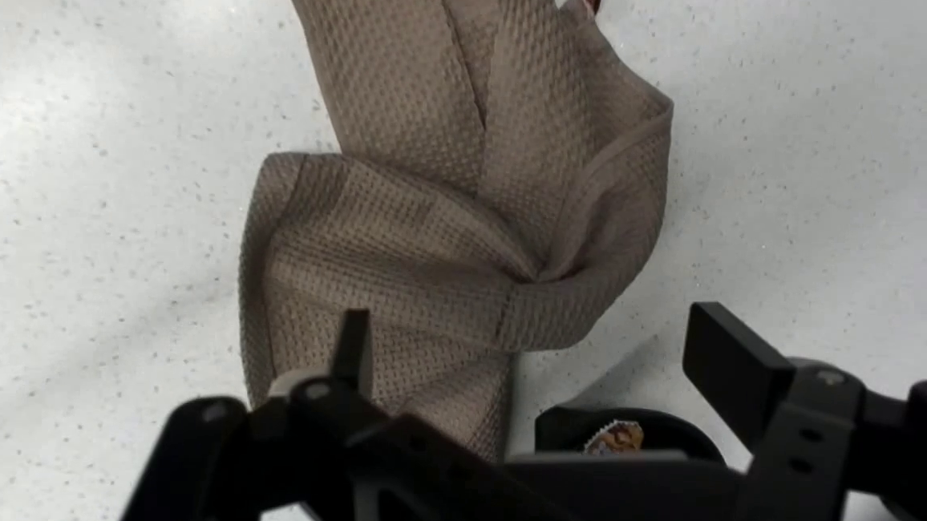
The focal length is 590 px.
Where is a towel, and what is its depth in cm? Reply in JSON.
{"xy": [468, 228], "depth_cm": 27.9}
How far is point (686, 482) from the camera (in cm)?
8.9
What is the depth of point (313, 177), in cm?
27.1
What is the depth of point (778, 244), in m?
0.373
